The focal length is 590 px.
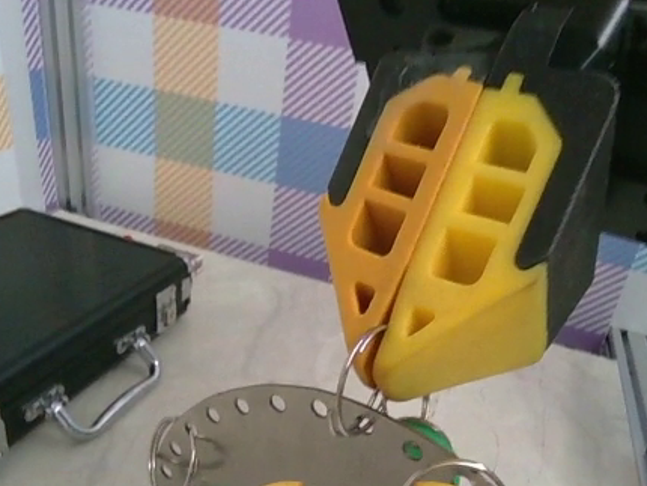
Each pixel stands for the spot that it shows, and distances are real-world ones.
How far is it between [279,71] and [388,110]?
0.620m

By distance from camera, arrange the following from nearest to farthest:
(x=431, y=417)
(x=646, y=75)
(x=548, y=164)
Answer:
(x=548, y=164) → (x=646, y=75) → (x=431, y=417)

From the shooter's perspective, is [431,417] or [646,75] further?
[431,417]

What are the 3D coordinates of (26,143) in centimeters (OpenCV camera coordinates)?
(-37.9, -12.5, 78.3)

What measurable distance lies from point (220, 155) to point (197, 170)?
4.2 centimetres

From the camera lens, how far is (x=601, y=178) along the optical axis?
0.115 meters

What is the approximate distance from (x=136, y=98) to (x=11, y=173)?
0.597ft

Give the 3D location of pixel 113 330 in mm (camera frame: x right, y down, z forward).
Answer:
(-167, 70, 476)

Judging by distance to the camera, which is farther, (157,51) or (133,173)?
(133,173)

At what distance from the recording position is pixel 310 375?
52.8 cm

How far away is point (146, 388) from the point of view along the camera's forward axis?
478 millimetres

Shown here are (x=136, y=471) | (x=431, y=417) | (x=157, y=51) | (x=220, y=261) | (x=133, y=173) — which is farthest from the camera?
(x=133, y=173)

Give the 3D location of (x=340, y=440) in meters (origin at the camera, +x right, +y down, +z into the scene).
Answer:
(0.003, 0.039, 0.115)

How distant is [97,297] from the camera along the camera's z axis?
0.483 m

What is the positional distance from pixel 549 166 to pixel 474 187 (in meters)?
0.015

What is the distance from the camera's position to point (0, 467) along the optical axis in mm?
392

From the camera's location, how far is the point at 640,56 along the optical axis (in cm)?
12.9

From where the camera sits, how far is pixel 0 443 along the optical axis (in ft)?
1.243

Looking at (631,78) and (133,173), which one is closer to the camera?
(631,78)

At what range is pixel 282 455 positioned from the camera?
0.120 m

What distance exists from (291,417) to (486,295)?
0.046m

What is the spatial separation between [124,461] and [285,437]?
0.338 m

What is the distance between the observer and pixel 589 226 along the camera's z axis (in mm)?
119
